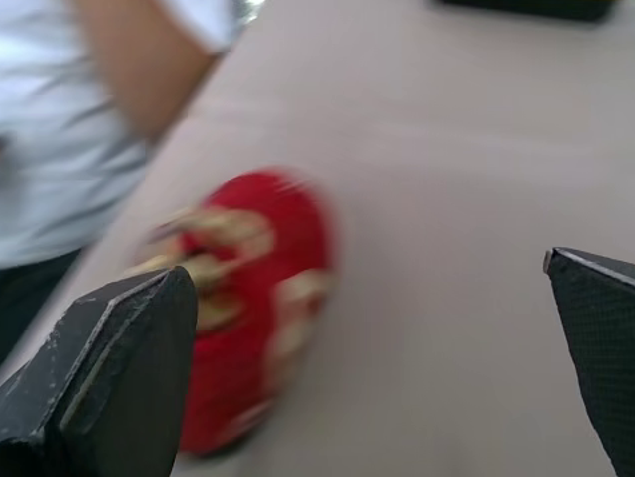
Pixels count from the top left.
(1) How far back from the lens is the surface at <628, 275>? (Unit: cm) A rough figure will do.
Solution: Looks like 8 cm.
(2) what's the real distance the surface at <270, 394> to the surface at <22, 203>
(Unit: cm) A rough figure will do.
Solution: Around 41 cm.
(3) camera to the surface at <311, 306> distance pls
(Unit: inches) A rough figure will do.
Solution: Around 8 in.
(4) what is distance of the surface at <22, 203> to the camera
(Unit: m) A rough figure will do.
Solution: Close to 0.49 m.
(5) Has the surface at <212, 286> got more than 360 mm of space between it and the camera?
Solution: no
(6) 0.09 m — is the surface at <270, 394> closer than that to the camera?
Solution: no
